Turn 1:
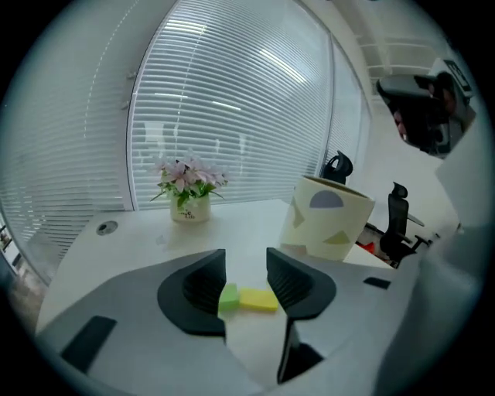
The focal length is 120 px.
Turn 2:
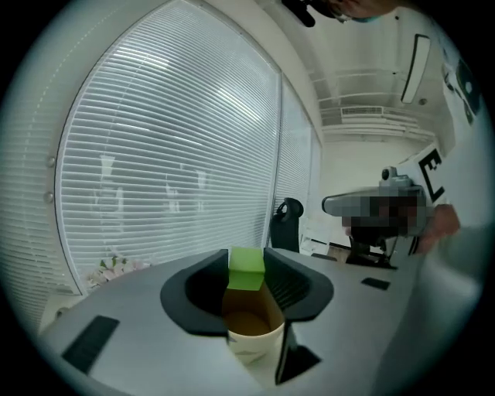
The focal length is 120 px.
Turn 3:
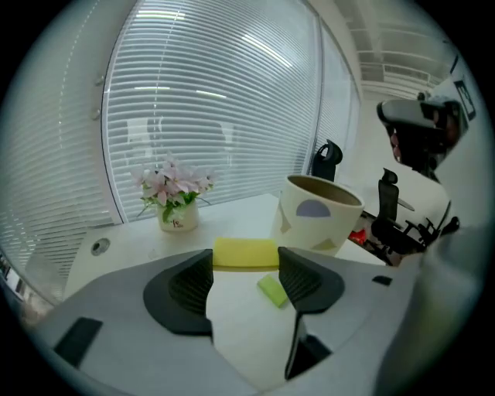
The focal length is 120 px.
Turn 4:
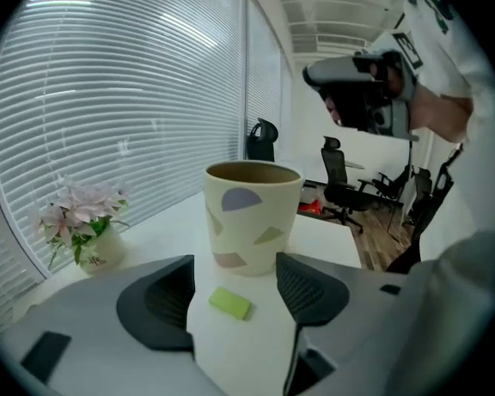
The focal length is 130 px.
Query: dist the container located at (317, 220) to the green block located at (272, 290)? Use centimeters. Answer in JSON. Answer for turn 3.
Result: {"answer_cm": 15}
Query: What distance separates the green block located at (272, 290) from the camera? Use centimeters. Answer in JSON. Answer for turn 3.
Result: {"answer_cm": 18}
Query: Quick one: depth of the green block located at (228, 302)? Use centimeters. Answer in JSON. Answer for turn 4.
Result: {"answer_cm": 17}
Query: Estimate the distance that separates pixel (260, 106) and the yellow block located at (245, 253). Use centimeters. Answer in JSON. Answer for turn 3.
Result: {"answer_cm": 55}
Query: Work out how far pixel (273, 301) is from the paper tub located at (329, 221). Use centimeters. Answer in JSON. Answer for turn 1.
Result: {"answer_cm": 16}
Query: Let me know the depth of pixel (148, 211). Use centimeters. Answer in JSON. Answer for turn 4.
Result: {"answer_cm": 36}
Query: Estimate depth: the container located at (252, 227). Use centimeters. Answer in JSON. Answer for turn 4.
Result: {"answer_cm": 18}
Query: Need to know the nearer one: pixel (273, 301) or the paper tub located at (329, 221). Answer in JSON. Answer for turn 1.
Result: {"answer": "pixel (273, 301)"}
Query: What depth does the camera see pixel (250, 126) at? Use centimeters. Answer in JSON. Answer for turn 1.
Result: {"answer_cm": 43}
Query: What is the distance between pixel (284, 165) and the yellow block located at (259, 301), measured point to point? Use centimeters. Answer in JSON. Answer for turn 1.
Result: {"answer_cm": 60}
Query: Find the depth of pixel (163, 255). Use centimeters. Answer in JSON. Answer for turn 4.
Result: {"answer_cm": 25}
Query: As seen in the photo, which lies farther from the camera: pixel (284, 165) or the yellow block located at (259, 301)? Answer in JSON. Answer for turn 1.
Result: {"answer": "pixel (284, 165)"}
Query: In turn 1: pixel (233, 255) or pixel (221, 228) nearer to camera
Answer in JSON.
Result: {"answer": "pixel (233, 255)"}
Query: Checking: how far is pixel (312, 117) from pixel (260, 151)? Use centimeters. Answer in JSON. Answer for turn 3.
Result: {"answer_cm": 53}
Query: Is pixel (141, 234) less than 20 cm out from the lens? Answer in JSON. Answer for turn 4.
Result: {"answer": false}
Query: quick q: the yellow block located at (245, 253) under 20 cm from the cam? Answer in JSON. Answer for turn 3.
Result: {"answer": true}
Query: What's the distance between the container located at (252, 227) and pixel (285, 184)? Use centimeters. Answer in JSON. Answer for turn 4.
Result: {"answer_cm": 7}
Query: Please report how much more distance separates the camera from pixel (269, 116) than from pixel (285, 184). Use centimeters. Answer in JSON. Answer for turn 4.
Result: {"answer_cm": 104}
